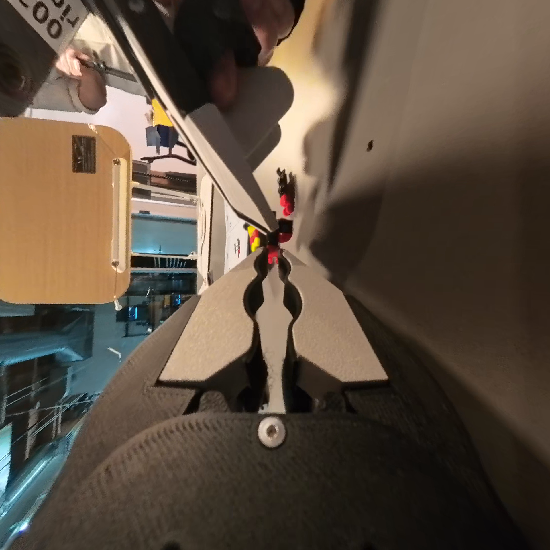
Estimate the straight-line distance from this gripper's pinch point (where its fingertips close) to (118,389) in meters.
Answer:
0.11

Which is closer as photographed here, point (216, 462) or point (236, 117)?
point (216, 462)

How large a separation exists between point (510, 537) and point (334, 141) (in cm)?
14.8

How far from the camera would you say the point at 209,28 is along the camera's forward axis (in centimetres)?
9.7

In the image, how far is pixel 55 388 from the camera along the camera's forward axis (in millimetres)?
4700

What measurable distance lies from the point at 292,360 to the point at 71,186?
1.854 feet

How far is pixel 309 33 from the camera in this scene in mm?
151

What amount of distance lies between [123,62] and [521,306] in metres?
1.68

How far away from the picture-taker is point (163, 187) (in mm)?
2459

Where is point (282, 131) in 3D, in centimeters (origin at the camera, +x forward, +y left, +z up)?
(18.3, -0.6, 11.4)

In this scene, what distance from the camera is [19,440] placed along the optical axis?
3664mm

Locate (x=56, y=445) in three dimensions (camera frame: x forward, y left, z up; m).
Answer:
(4.336, 4.115, -3.206)

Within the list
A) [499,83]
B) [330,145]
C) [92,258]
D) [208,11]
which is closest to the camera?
[499,83]

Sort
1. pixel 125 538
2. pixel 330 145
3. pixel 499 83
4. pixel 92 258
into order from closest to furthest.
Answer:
1. pixel 125 538
2. pixel 499 83
3. pixel 330 145
4. pixel 92 258

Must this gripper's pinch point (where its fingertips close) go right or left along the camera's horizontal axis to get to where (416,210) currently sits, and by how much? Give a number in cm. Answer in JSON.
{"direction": "right", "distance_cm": 5.2}

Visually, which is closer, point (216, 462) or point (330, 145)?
point (216, 462)

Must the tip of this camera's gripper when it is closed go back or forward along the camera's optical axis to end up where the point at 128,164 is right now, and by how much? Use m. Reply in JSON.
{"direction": "forward", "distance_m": 0.297}

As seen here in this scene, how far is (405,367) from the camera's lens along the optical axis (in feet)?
0.22

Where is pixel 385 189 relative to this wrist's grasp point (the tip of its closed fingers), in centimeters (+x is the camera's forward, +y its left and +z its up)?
(-5.5, -4.6, 2.1)

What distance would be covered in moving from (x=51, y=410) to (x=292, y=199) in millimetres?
6739

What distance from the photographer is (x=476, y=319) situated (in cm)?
6.8

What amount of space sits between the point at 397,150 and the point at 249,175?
2.59 inches

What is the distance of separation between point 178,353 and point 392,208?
96 millimetres

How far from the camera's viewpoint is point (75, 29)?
13.3cm

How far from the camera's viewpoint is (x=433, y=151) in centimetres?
8.0

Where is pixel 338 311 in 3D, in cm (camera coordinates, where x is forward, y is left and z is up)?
(8.8, -2.4, -1.4)
